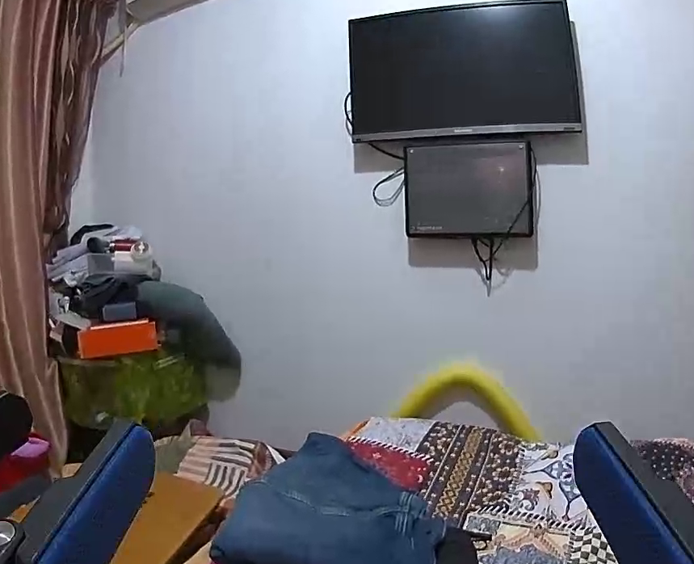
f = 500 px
The spot at pixel column 343, row 58 is at a depth of 1.61 m.
Measured from the camera, the spot at pixel column 106, row 224 sits behind the spot at pixel column 203, row 325 by 0.34 m.
Comparing how far the spot at pixel column 490, row 289 and the spot at pixel column 60, row 183 are from the camera, the farther is the spot at pixel column 60, row 183.
